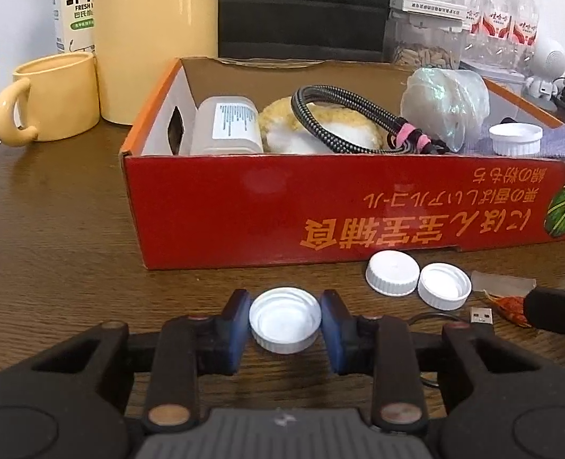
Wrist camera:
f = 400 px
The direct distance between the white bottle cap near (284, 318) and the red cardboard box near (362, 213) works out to 82 mm.
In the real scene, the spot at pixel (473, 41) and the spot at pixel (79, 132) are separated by 590 mm, point to point.
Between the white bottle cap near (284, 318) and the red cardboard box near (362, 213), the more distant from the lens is the red cardboard box.
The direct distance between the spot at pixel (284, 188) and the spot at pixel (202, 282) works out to 68 mm.
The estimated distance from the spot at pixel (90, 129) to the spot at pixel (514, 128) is 400 mm.
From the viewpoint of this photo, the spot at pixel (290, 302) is 150 mm away.
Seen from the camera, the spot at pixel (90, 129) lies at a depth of 379 mm.
